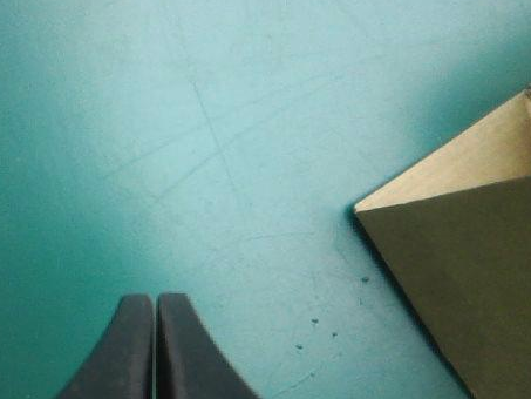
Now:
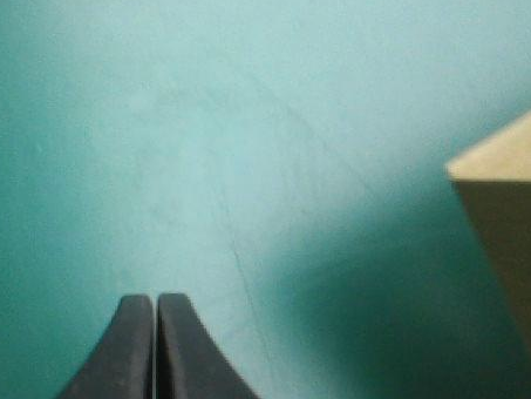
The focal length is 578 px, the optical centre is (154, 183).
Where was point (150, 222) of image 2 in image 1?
[105, 70]
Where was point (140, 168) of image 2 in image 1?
[88, 10]
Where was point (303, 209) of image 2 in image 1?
[272, 41]
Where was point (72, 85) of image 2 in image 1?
out of view
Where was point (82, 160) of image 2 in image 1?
[22, 6]
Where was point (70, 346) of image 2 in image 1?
[33, 209]
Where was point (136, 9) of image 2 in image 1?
out of view
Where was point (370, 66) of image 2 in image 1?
out of view
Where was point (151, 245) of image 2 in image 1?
[109, 96]
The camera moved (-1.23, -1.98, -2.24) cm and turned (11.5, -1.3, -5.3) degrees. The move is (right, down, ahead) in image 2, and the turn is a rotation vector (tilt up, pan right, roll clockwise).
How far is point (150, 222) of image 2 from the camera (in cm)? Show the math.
In image 1: (105, 70)
Lens distortion: small
With the camera's turn undone = (105, 70) rotated by (-11.5, 1.3, 5.3) degrees = (124, 184)
Parallax in y = 184 − 222 = -38 px
Pixels from centre = 184 − 183 = 1 px
Depth = (focal length × move down − pixels from centre × move ahead) ÷ parallax = (578 × (-1.98) − 1 × (-2.24)) ÷ (-38) = (-1144.44 − (-2.24)) ÷ (-38) = -1142.2 ÷ (-38) = 30.1 cm
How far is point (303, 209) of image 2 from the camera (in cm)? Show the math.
In image 1: (272, 41)
Lens distortion: small
With the camera's turn undone = (272, 41) rotated by (-11.5, 1.3, 5.3) degrees = (290, 171)
Parallax in y = 171 − 209 = -38 px
Pixels from centre = 171 − 183 = -12 px
Depth = (focal length × move down − pixels from centre × move ahead) ÷ parallax = (578 × (-1.98) − (-12) × (-2.24)) ÷ (-38) = (-1144.44 − 26.88) ÷ (-38) = -1171.32 ÷ (-38) = 30.8 cm
